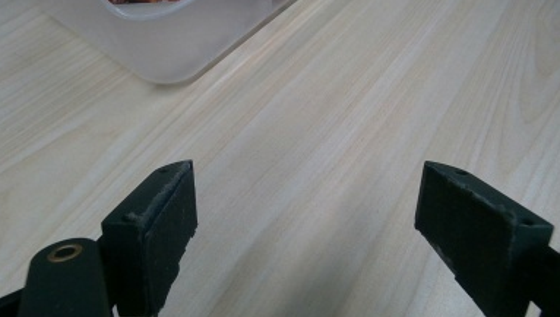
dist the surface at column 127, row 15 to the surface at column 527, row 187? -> About 7.6 in.
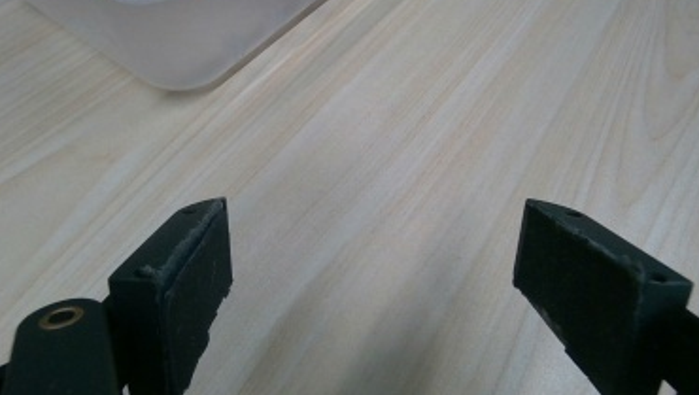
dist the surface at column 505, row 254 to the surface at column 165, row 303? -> About 4.6 in.
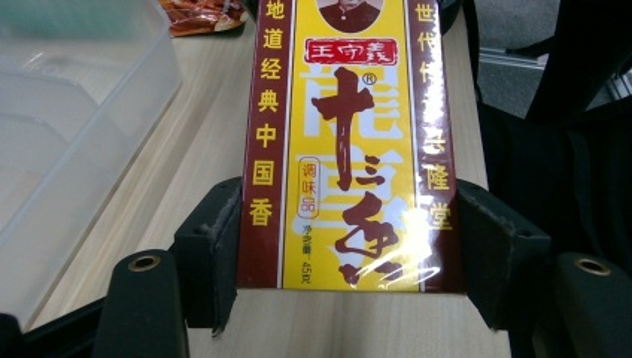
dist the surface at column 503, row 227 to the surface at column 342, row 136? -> About 1.8 in.
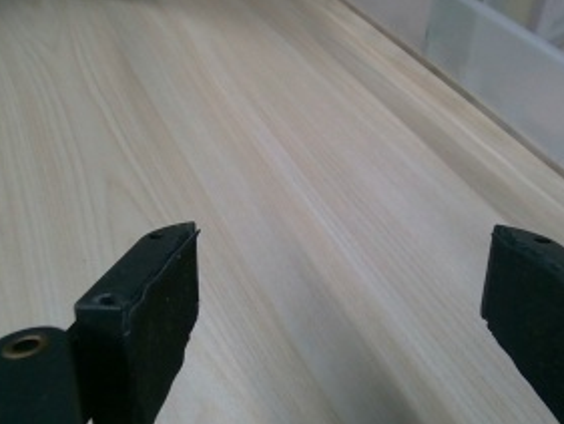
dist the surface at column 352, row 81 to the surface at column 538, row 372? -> About 6.6 in.
